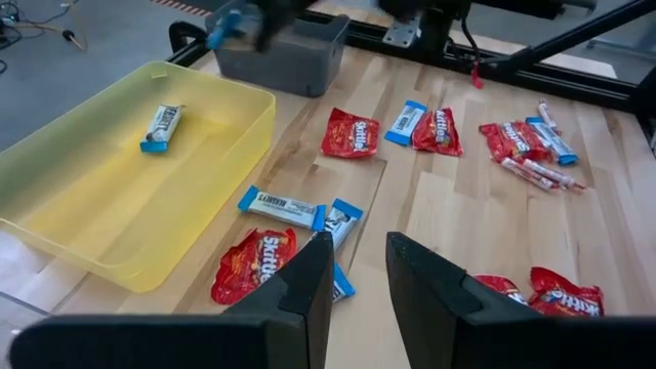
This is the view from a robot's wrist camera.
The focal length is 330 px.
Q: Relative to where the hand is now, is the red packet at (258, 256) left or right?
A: left
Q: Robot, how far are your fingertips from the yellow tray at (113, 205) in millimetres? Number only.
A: 344
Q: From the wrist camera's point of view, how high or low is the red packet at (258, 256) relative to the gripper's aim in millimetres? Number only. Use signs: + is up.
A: -114
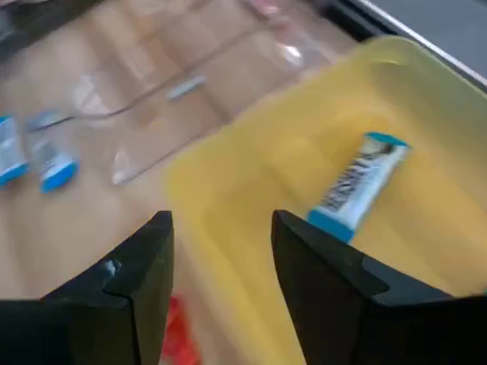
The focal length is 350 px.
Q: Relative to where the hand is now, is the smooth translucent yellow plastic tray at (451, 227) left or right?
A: right
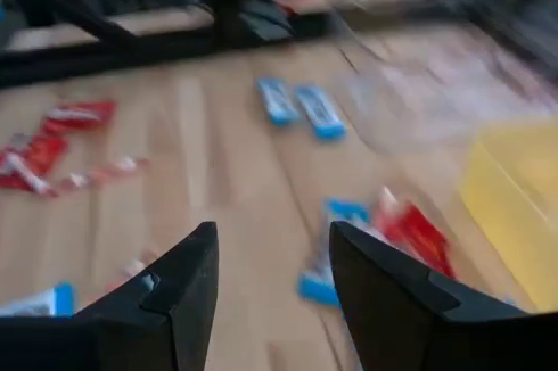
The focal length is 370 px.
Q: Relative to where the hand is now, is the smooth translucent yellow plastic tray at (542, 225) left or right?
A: right
